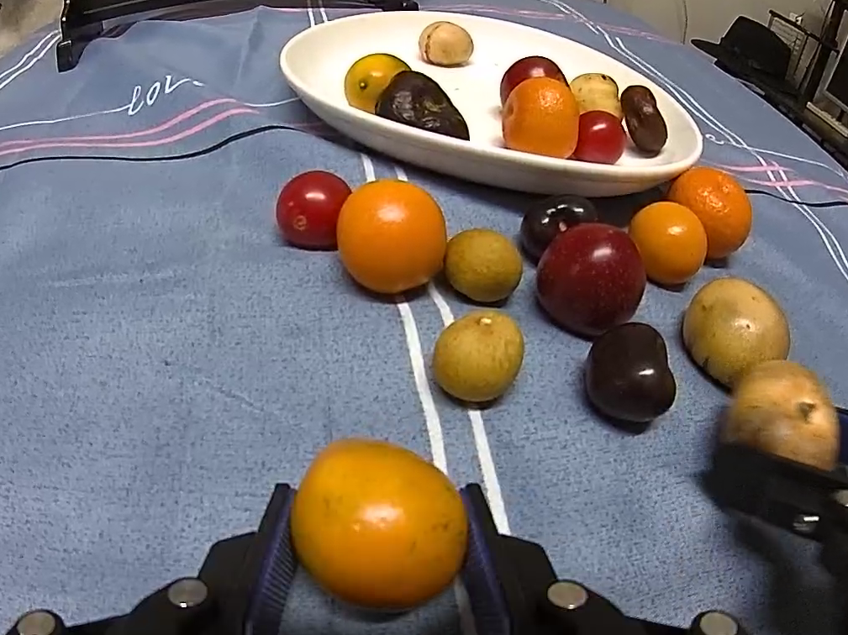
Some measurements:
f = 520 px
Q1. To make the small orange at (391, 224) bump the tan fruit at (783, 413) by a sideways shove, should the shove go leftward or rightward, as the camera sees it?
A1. rightward

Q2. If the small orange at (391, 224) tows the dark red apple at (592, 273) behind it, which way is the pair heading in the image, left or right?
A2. left

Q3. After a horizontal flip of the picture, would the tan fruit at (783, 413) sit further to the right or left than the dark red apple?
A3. left

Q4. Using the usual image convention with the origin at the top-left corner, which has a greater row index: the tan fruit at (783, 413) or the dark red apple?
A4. the tan fruit

